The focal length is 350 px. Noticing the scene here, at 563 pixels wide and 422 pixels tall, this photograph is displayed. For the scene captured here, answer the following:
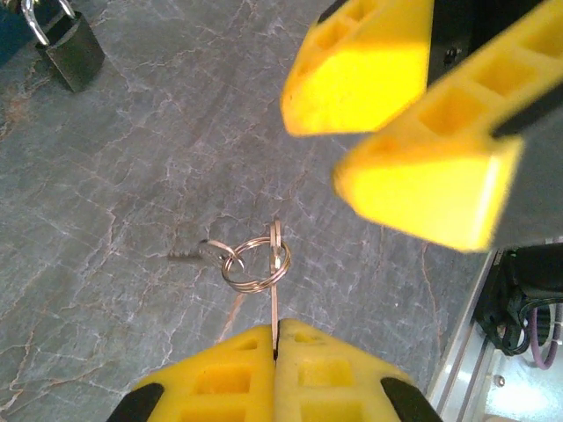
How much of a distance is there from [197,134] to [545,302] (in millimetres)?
406

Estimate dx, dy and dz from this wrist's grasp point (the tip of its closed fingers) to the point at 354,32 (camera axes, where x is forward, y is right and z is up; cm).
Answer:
(1.0, 2.2, 8.9)

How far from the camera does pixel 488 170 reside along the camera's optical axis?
0.07 metres

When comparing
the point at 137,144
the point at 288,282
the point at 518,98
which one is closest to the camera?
the point at 518,98

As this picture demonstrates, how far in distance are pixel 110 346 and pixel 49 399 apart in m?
0.03

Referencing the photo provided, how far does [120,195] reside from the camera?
204 millimetres

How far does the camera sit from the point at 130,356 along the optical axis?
0.19 meters

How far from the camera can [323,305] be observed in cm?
26.4

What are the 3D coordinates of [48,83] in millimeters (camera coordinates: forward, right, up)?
(195, -130, 73)

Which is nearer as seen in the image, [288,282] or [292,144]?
[288,282]

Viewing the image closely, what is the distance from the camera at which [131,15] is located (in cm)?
23.1

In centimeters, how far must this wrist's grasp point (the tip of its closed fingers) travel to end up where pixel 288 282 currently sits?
16.0

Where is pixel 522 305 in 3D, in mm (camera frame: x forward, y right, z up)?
(385, 275, -105)

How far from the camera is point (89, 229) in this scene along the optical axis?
0.19 m

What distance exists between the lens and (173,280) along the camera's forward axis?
210 mm

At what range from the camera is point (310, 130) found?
12.0 centimetres

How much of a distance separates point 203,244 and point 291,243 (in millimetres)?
69

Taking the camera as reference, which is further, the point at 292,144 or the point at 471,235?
the point at 292,144

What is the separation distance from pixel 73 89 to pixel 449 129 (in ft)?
0.66

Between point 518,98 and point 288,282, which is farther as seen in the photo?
point 288,282

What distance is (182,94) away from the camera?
23.8 cm

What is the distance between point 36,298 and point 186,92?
15.5cm

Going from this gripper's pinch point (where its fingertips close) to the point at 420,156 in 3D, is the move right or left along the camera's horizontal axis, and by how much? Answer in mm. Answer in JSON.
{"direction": "right", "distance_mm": 28}

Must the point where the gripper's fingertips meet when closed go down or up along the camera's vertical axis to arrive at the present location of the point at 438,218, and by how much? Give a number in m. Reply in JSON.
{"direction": "up", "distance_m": 0.033}

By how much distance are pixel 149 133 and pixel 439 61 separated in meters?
0.17

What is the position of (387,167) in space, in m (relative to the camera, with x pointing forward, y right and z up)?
(0.075, 0.024, 0.010)

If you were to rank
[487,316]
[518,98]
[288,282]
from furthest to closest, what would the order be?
[487,316]
[288,282]
[518,98]
